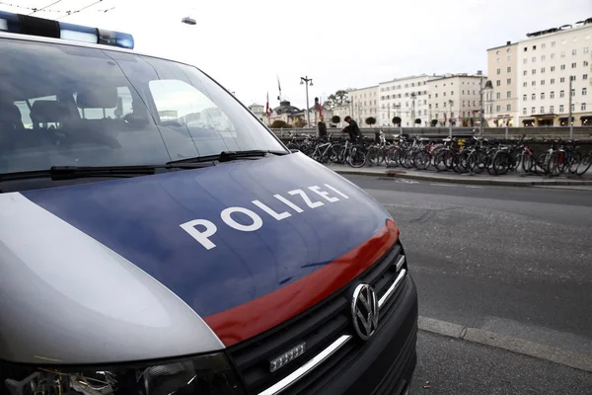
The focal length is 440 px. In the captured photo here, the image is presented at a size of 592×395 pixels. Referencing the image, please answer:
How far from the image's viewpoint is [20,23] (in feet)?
7.95

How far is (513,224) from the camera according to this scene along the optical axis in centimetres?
658

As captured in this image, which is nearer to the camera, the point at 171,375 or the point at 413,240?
the point at 171,375

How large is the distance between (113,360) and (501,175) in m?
13.1

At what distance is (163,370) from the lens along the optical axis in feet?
3.50

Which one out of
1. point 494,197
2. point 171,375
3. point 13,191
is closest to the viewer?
point 171,375

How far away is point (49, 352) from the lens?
1.04 metres

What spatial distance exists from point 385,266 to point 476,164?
12195mm

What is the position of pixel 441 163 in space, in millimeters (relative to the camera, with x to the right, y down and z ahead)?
(4704, -1100, 14117)

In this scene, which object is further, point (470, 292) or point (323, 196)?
point (470, 292)

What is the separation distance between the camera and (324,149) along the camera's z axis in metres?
17.3

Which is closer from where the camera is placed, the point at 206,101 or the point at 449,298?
the point at 206,101

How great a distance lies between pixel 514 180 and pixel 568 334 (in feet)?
29.6

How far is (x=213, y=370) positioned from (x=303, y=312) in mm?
357

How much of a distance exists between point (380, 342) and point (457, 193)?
8.86m

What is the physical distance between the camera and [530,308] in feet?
12.2

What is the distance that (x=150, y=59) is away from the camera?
267cm

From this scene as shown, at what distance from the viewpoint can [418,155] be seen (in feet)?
47.6

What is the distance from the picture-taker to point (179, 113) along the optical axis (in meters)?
2.55

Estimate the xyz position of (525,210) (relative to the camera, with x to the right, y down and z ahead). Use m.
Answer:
(3.99, 0.23, 7.60)

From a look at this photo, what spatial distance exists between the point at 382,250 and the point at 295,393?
2.69 feet

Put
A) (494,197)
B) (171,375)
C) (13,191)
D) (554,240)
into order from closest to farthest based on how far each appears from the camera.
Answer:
1. (171,375)
2. (13,191)
3. (554,240)
4. (494,197)

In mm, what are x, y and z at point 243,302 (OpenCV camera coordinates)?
(-151, 300, 1246)
